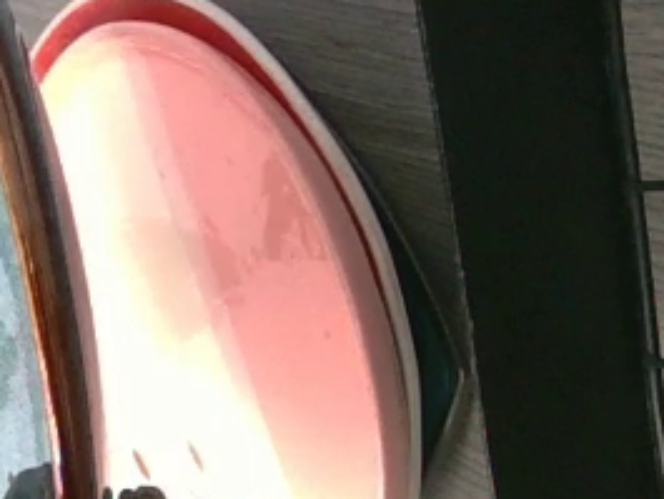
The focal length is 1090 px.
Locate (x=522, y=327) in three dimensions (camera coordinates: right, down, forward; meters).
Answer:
(0.033, 0.015, 0.205)

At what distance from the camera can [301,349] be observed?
269mm

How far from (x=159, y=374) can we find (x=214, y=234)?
62mm

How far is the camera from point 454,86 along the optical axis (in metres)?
0.194

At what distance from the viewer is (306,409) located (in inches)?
10.81

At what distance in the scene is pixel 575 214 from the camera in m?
0.213

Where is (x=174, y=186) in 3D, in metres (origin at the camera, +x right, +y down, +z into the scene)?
(-0.045, -0.018, 0.307)

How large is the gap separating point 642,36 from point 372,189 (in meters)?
0.081

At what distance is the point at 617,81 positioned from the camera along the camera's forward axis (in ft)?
0.721

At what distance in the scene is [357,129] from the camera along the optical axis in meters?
0.313

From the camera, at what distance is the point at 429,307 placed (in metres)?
0.276

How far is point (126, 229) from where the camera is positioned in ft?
1.089

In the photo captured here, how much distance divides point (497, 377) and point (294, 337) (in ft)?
0.260

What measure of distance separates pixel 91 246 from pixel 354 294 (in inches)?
5.23

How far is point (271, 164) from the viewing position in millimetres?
264

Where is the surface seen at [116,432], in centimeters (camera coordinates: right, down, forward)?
(-7.4, 6.3, 36.3)

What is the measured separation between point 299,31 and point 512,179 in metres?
0.134

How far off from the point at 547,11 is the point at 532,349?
0.197 feet
